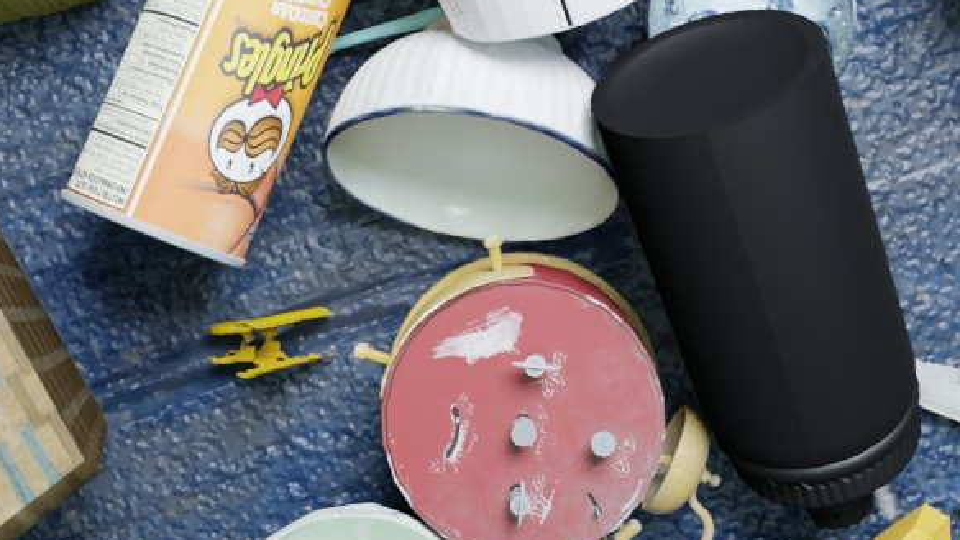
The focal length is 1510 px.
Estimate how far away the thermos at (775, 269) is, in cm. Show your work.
Edge pixels: (687, 23), (860, 521)
Actual size parallel to the image plane ≈ 20.2 cm
Size in the image = √((860 − 687)² + (521 − 23)²) = 527 px
Distance from the camera = focal length × actual size ÷ size in the image = 1510 × 20.2 ÷ 527 = 57.9 cm
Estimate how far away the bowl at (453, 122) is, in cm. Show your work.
Edge pixels: (325, 156), (604, 156)
Actual size parallel to the image plane ≈ 11.1 cm
Size in the image = 604 − 325 = 279 px
Distance from the camera = focal length × actual size ÷ size in the image = 1510 × 11.1 ÷ 279 = 60.1 cm
